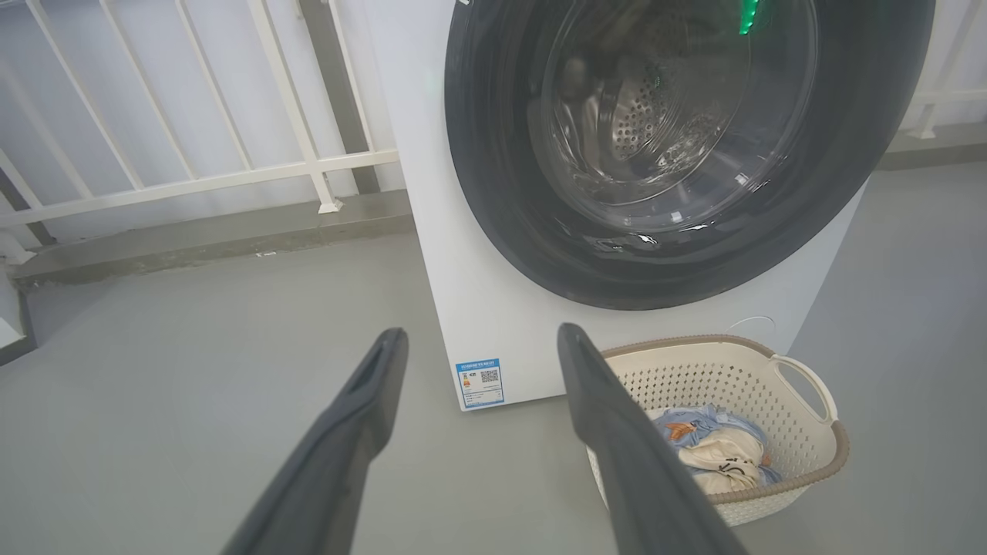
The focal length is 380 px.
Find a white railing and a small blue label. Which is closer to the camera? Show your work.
White railing: pixel (313, 166), depth ~ 110.2 cm
Small blue label: pixel (478, 375), depth ~ 56.6 cm
Comparison: 56.6 < 110.2
Closer to the camera: small blue label
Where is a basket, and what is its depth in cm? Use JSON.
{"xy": [697, 371], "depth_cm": 56.9}
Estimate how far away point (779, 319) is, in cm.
58.9
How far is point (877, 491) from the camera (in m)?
0.47
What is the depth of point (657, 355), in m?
0.56
